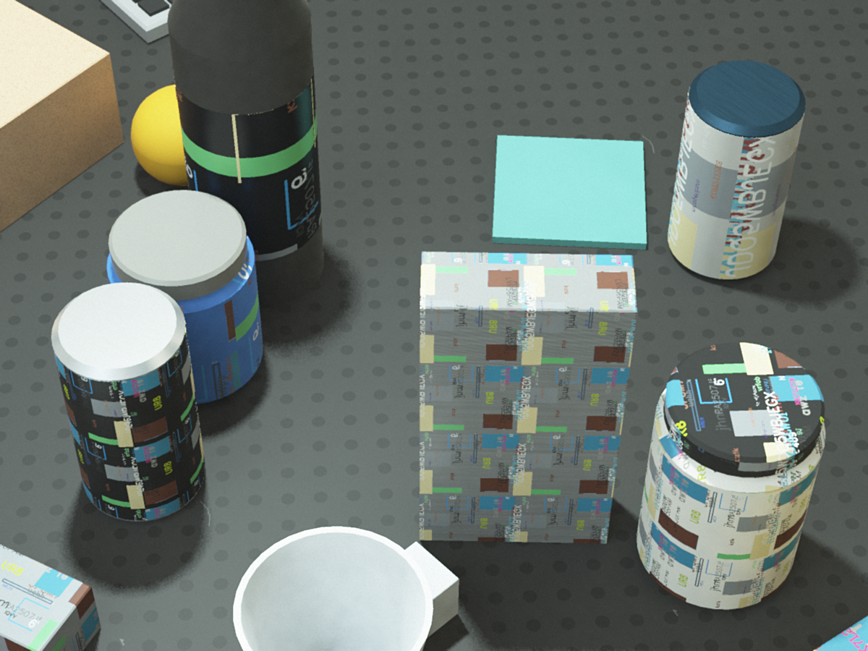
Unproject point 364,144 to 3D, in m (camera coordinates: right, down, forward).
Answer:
(-0.045, -0.118, 1.154)

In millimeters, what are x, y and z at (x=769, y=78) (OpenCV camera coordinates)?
(191, -141, 1011)

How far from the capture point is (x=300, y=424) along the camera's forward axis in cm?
99.3

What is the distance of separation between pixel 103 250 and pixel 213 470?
189 mm

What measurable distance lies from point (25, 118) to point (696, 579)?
486 millimetres

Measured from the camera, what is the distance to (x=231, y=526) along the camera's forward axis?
3.100 ft

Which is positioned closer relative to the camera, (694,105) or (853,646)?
(853,646)

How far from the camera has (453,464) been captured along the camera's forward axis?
0.891 m

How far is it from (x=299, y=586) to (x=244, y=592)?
0.044 m

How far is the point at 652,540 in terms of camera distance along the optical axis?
0.900 meters

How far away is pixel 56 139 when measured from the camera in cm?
109.7

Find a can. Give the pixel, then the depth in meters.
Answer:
[734, 168], 1.002 meters

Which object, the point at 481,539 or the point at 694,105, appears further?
the point at 694,105

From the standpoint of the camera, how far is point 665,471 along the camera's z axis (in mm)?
858

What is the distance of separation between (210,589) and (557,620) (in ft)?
0.588

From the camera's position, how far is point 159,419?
889mm

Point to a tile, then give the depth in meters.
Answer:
(569,192), 1.116 meters

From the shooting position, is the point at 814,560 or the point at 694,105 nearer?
the point at 814,560

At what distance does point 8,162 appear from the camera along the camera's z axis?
1071 mm
